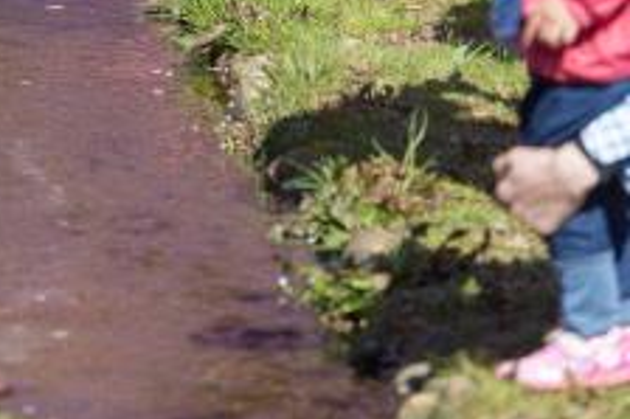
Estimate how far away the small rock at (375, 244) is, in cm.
947.3
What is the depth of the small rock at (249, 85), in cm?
1119.8
